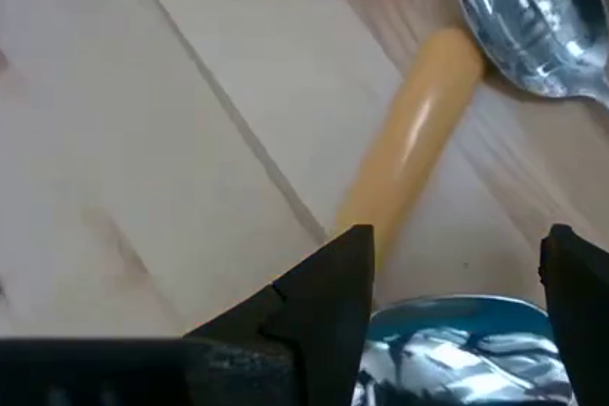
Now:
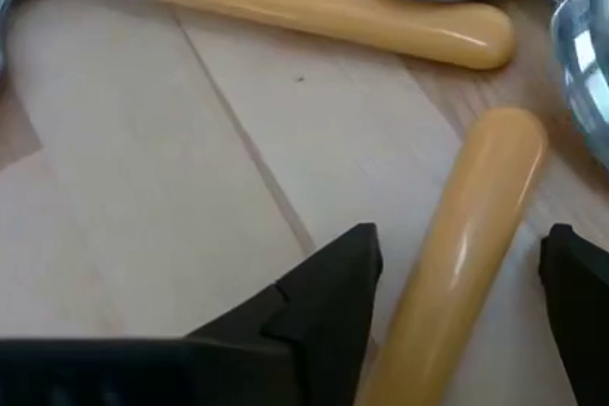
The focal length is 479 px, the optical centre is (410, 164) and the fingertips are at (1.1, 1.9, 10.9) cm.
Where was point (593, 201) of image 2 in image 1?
[493, 98]
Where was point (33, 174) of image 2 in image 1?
[6, 94]
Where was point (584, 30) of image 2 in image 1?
out of view
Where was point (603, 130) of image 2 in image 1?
[488, 29]
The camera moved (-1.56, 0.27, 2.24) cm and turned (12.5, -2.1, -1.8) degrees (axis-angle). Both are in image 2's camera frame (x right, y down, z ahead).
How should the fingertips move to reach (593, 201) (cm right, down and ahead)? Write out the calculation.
Same point in image 1: (493, 98)
Lens distortion: small
Corrected for the turn = (493, 98) rotated by (-12.5, 2.1, 1.8) degrees = (511, 206)
Shift in x = 511 - 593 = -82 px
Pixels from centre = 511 - 410 = 101 px
Depth = (focal length * move right - pixels from centre * move ahead) / shift = (479 * (-1.56) - 101 * 2.24) / (-82) = (-747.24 - 226.24) / (-82) = -973.48 / (-82) = 11.9 cm
Right of the camera = (x - centre x) * depth / focal length = (593 - 410) * 11.9 / 479 = 4.5 cm
Down from the camera = (y - centre y) * depth / focal length = (201 - 164) * 11.9 / 479 = 0.9 cm
Offset = (right, down, depth) - fingertips = (4.5, 0.9, 11.9) - (1.1, 1.9, 10.9) = (3.4, -1.0, 1.0) cm
Between the fingers? maybe
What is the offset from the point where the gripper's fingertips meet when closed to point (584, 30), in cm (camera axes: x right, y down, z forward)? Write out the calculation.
Same point in image 1: out of view, so can't triangulate
Depth: about 11.3 cm
Right of the camera = (x - centre x) * depth / focal length = (584 - 410) * 11.3 / 479 = 4.1 cm
Down from the camera = (y - centre y) * depth / focal length = (30 - 164) * 11.3 / 479 = -3.2 cm
Offset = (right, down, depth) - fingertips = (4.1, -3.2, 11.3) - (1.1, 1.9, 10.9) = (3.0, -5.1, 0.4) cm
Between the fingers? no
